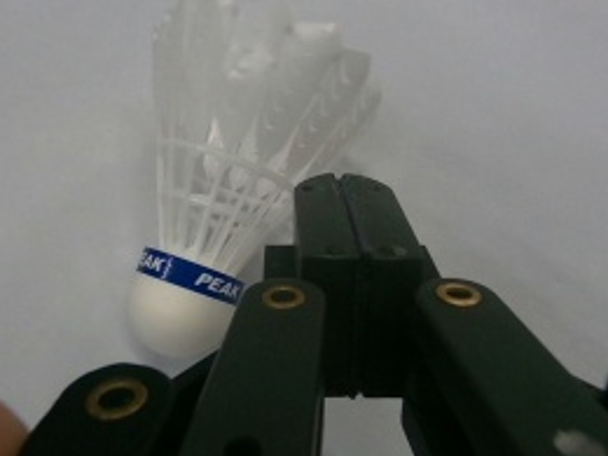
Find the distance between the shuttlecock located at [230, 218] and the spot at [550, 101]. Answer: approx. 11.7 centimeters
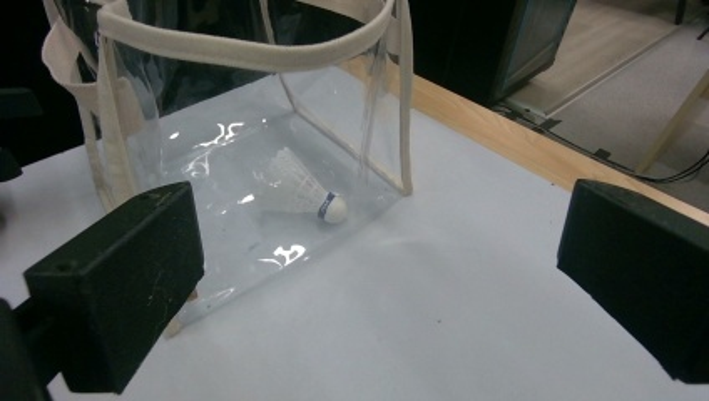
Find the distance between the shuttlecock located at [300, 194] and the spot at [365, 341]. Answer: approx. 16.7 centimeters
